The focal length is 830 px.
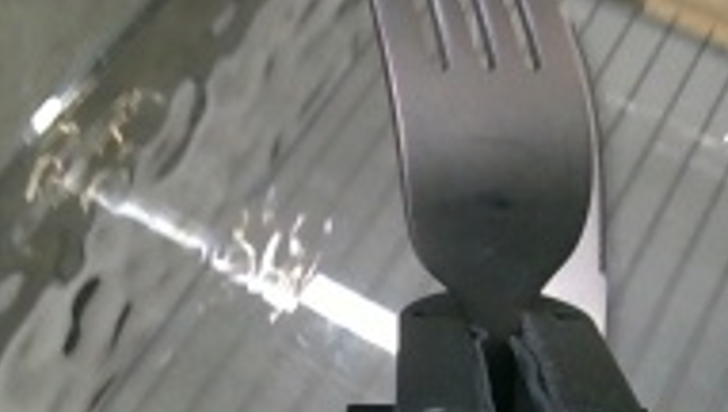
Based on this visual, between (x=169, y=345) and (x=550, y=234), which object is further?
(x=169, y=345)

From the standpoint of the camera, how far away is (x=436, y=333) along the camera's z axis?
0.314 ft

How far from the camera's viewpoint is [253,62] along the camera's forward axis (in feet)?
0.607

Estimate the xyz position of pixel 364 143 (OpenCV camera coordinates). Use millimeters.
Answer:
(0, -16, 215)

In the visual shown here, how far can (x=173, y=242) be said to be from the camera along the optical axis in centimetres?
18.6

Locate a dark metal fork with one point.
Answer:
(470, 85)

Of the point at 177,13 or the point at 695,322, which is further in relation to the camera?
the point at 695,322

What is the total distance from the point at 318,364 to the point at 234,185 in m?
0.047

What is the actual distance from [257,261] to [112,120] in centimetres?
6.0

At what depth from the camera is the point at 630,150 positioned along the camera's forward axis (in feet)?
0.689

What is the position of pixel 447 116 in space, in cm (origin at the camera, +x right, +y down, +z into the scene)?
(1.1, -1.2, 11.3)

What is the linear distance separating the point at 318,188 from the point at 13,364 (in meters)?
0.084

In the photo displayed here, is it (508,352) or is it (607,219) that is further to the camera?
(607,219)

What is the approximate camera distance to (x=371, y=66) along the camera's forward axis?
0.227 metres

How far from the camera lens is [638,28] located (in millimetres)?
229

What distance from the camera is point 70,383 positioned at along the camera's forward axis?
0.569ft

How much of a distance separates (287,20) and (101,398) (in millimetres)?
95

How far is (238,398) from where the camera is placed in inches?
7.30
